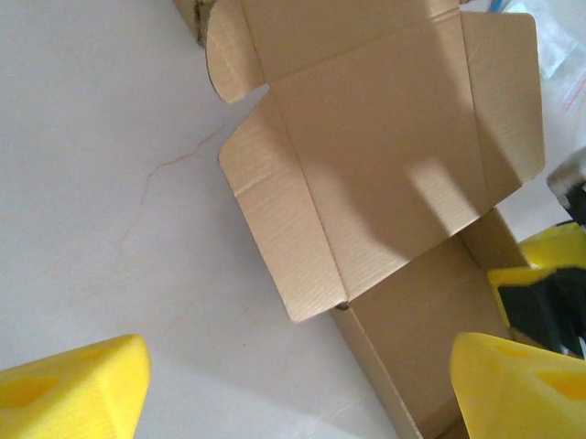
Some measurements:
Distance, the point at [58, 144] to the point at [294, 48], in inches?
7.8 inches
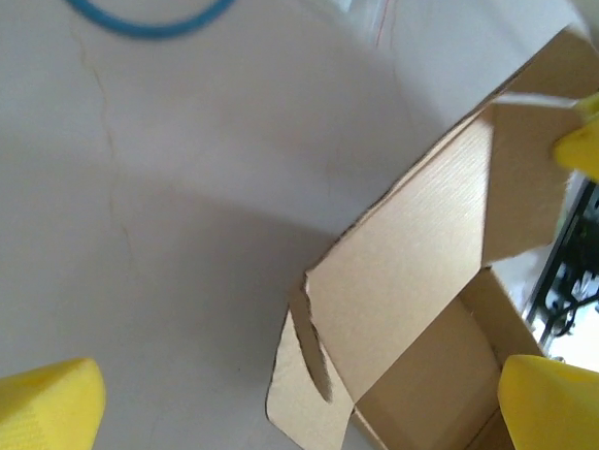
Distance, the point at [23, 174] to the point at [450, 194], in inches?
10.0 inches
